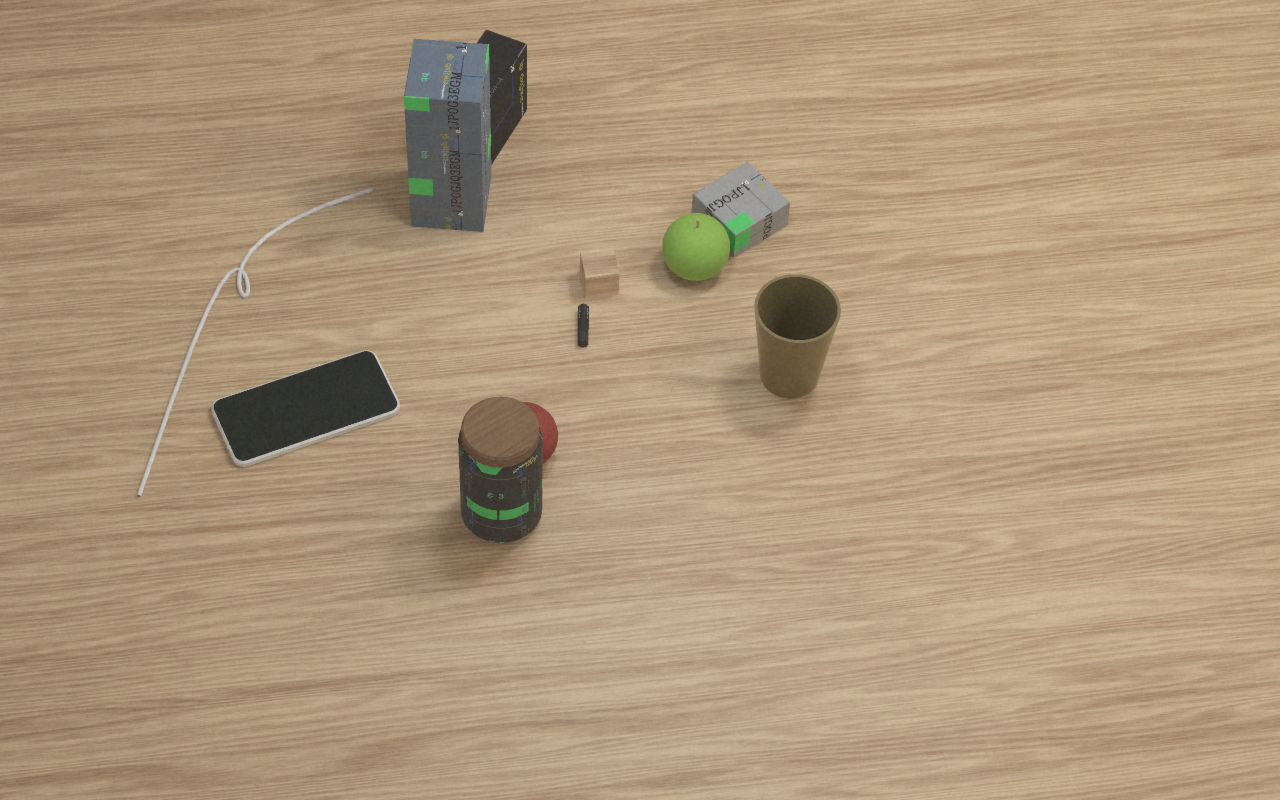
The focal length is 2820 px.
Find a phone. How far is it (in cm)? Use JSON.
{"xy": [305, 408], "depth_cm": 256.0}
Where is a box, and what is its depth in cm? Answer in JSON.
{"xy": [448, 134], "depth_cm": 258.6}
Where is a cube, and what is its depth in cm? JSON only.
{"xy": [599, 273], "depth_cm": 263.2}
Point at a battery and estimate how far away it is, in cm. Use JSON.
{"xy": [583, 325], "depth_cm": 262.2}
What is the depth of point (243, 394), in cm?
256.7
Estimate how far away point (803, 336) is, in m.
2.602
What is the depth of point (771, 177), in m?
2.749
